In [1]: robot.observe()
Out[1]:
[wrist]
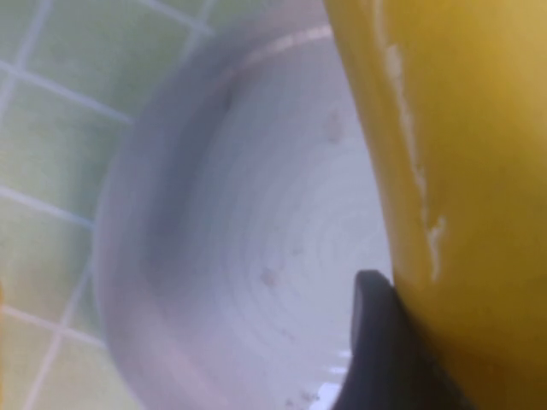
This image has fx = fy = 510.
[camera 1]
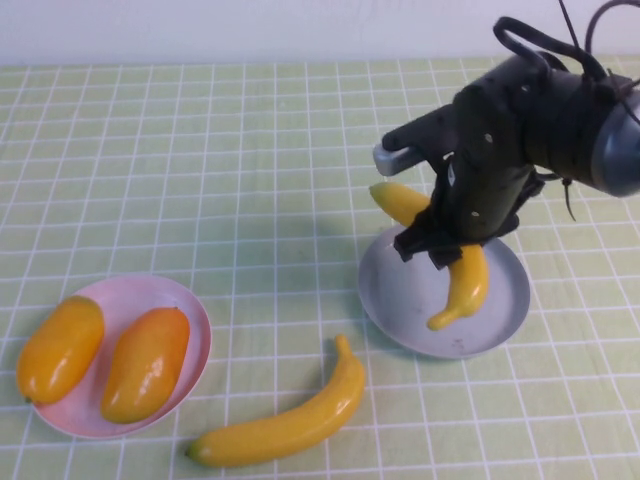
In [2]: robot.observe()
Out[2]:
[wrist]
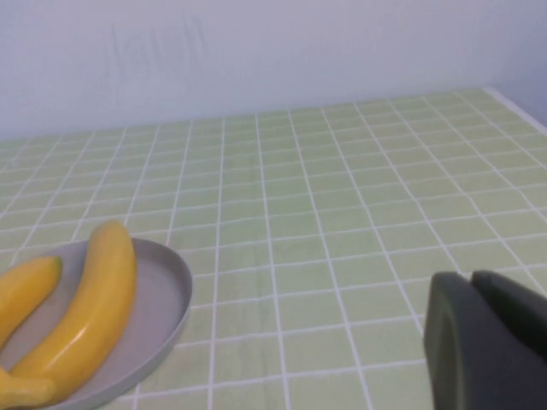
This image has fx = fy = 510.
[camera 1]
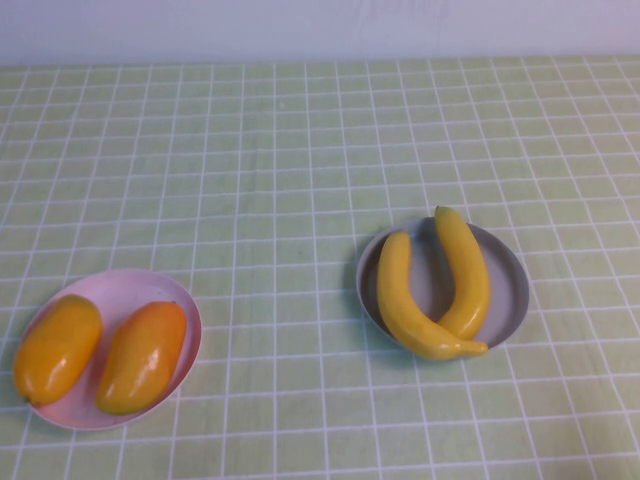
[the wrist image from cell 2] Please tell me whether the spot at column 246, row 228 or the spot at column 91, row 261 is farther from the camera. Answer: spot at column 246, row 228
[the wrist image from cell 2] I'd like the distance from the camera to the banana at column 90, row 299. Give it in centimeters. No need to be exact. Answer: 36
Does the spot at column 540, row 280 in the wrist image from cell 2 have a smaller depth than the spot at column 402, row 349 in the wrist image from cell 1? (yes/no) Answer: No.
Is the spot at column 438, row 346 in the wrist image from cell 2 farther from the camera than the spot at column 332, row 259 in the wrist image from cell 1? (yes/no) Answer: No.
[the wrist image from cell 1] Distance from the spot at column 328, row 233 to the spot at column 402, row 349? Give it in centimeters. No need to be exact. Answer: 11
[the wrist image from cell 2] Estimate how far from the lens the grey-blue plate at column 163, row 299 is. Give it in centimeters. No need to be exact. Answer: 40
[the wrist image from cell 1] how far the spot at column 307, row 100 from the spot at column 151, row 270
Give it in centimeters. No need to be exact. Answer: 8
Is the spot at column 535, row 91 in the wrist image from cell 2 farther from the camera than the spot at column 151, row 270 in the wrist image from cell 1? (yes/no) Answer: Yes.
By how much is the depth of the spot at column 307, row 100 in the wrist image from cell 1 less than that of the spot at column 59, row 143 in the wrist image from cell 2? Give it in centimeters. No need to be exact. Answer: 51
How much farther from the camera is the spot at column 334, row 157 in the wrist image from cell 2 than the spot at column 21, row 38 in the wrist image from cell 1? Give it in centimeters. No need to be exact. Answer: 42
